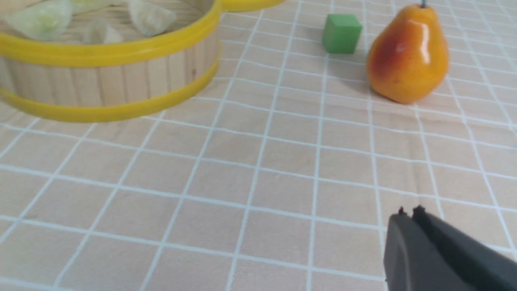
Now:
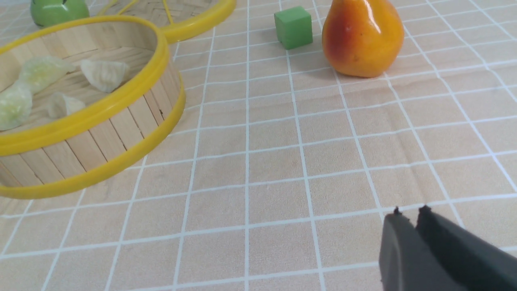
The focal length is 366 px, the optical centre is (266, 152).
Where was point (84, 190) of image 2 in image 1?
[94, 124]
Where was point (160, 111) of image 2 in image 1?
[193, 71]
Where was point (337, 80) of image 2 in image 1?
[369, 95]
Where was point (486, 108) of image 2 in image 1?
[503, 165]
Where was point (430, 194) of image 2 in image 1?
hidden
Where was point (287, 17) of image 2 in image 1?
[340, 21]
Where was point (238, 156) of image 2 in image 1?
[255, 138]
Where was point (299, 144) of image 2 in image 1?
[316, 145]
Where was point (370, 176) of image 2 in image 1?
[378, 195]
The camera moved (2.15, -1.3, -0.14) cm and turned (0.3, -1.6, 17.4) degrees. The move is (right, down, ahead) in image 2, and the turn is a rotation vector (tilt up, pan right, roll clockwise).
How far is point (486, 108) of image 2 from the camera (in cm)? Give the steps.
In image 1: (503, 165)
Lens distortion: small
Corrected for the turn = (503, 165) rotated by (-0.3, 1.6, -17.4) degrees = (511, 93)
Parallax in x = 511 - 486 = 25 px
Pixels from centre = 511 - 266 = 245 px
Depth = (focal length * move right - pixels from centre * move ahead) / parallax = (366 * 2.15 - 245 * (-0.14)) / 25 = (786.9 - (-34.3)) / 25 = 821.2 / 25 = 32.8 cm
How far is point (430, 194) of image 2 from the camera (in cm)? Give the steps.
In image 1: hidden, so can't triangulate
Depth by eye ≈ 27.2 cm
